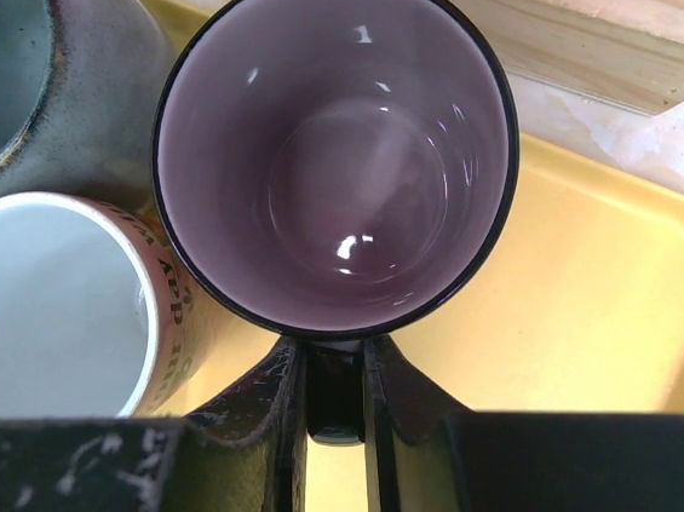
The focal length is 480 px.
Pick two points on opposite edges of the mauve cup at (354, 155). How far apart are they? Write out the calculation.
Real size ≈ 8.8 cm
Edges: (154, 155), (518, 155)
Apparent size = 518 − 154 = 364 px
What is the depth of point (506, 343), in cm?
19.2
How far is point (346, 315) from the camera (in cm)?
12.4
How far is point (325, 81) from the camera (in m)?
0.14
